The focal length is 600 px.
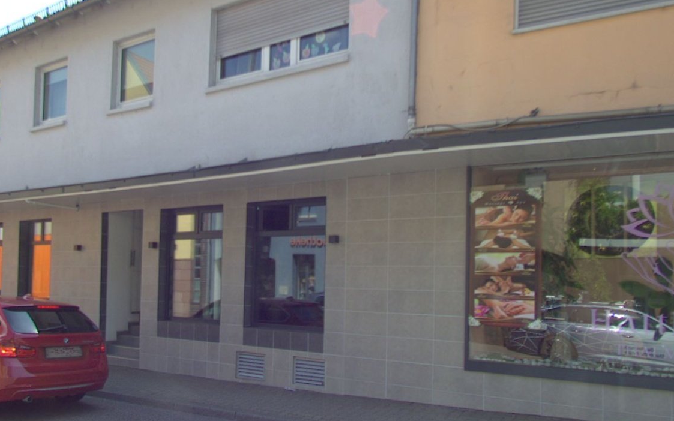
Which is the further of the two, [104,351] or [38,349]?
[104,351]

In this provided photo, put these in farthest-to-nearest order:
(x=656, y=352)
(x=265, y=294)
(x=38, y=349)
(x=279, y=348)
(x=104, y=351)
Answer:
(x=265, y=294)
(x=279, y=348)
(x=656, y=352)
(x=104, y=351)
(x=38, y=349)

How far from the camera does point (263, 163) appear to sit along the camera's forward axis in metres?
7.60

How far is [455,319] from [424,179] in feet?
5.79

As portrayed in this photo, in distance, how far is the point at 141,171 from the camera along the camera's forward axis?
1044 centimetres

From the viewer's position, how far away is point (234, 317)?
906cm

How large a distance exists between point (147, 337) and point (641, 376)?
23.5 ft

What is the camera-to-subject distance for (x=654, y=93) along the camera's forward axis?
713cm

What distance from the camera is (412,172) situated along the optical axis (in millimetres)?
8056

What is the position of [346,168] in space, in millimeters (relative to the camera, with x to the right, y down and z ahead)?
(92, -539, 8318)

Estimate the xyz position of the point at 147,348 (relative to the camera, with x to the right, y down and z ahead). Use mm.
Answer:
(-3265, 2307, 9873)

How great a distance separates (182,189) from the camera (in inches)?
383

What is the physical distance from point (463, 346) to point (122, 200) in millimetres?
6522

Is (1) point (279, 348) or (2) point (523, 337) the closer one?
(2) point (523, 337)

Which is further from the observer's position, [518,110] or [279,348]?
[279,348]

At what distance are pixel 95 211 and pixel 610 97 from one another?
8.47m

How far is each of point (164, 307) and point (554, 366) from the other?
6.12 metres

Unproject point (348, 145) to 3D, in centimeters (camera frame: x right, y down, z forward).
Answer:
(11, -71, 702)

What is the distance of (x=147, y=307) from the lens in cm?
1000

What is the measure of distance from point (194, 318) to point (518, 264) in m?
5.15

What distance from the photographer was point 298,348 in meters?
8.45

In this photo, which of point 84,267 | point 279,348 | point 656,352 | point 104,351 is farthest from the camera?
point 84,267

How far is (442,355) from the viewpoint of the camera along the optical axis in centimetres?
756
